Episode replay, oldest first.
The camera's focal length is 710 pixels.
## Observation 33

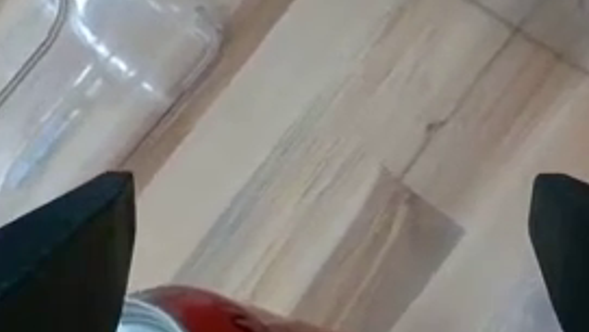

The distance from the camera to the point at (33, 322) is 0.07 m.
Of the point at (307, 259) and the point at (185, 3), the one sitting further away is the point at (185, 3).
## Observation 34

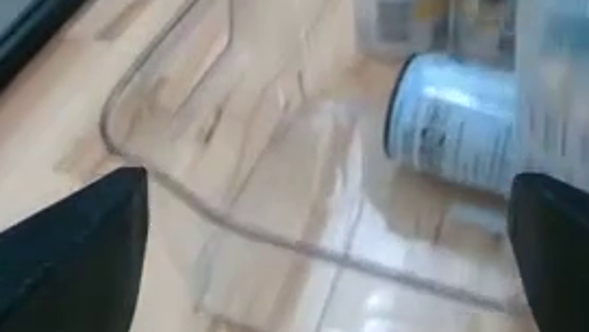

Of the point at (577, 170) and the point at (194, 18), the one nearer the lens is the point at (577, 170).
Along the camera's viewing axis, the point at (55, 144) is 0.40 m out.
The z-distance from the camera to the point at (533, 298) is 0.10 m.
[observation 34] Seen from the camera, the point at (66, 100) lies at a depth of 0.43 m.
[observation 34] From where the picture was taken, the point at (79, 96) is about 0.43 m away.
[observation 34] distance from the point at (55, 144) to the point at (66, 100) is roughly 0.04 m
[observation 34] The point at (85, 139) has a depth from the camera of 0.40 m.
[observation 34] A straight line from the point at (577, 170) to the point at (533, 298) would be 0.12 m long.
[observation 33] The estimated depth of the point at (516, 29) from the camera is 0.27 m.
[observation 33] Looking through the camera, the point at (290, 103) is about 0.31 m away.
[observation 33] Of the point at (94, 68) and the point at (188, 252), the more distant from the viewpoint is the point at (94, 68).
